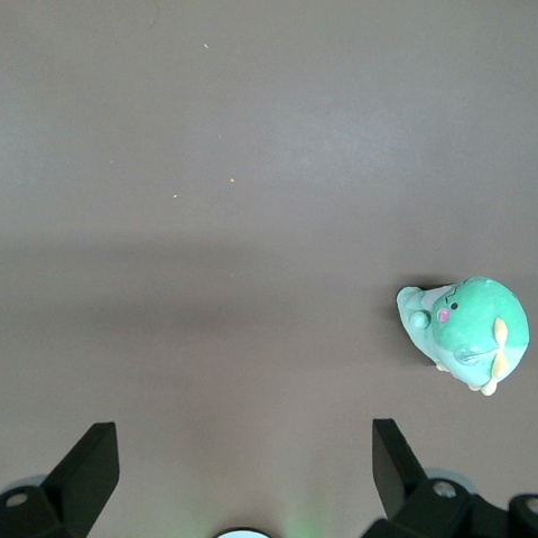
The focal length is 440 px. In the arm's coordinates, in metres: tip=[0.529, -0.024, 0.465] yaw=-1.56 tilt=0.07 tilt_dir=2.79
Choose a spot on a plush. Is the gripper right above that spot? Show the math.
Plush: at (467, 333)
Spot straight below the gripper: (270, 254)
Offset right in the image: about 0.217 m
Offset up in the image: about -0.066 m
Image right, in the arm's axes = (cos(yaw), sin(yaw)) = (cos(-1.56), sin(-1.56)) = (0.011, -1.000)
Image up, in the arm's axes = (-sin(yaw), cos(yaw)) = (1.000, 0.011)
Move = offset right * image right + offset up * image up = 0.217 * (0.011, -1.000) + (-0.066) * (1.000, 0.011) = (-0.064, -0.218) m
Target = tip + move = (0.529, -0.024) + (-0.064, -0.218) = (0.465, -0.242) m
Length of the move = sqrt((-0.064)^2 + (-0.218)^2) = 0.227 m
Lined up (within 0.02 m)? 0.227 >= 0.02, so no
